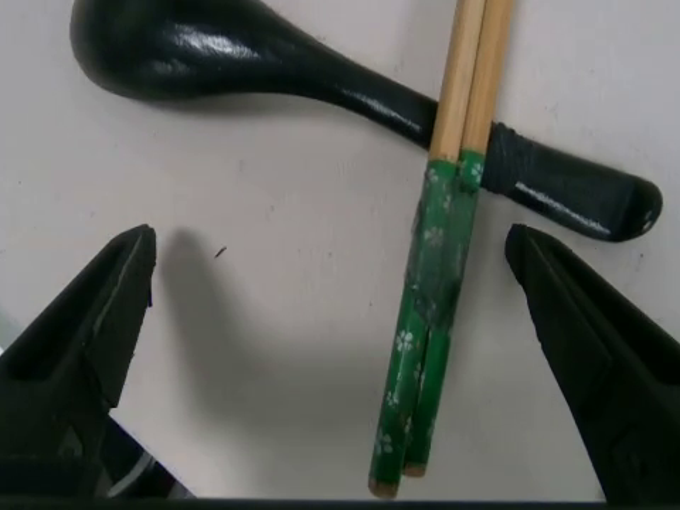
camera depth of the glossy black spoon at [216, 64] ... 5.0 inches.
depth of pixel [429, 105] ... 5.4 inches.
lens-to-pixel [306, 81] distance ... 5.2 inches.
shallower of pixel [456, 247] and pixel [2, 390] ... Pixel [2, 390].
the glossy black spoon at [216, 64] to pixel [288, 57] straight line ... 0.8 inches.
